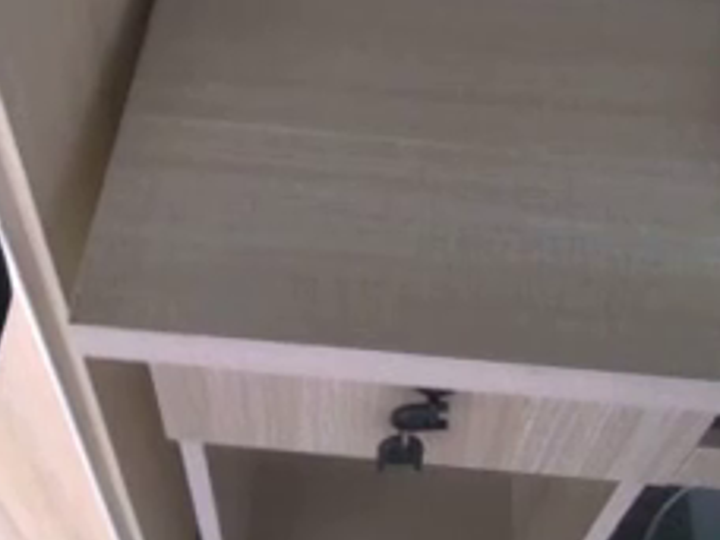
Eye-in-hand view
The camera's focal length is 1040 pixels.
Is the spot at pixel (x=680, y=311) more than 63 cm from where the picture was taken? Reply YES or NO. NO
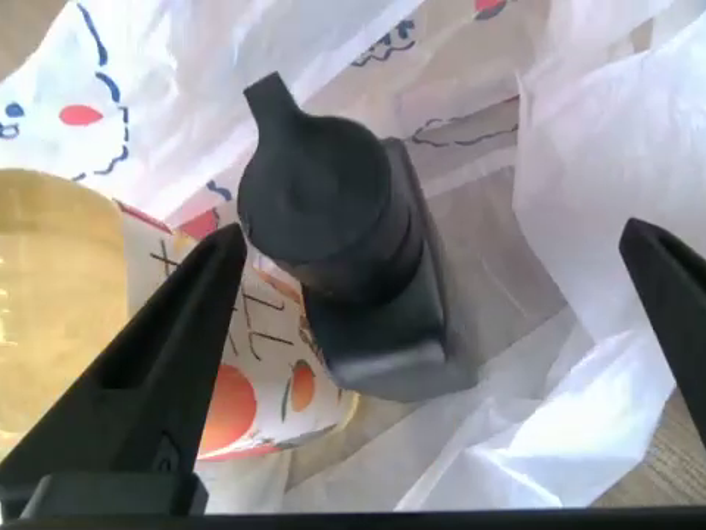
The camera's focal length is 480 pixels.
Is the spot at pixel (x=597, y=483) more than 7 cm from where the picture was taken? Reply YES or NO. YES
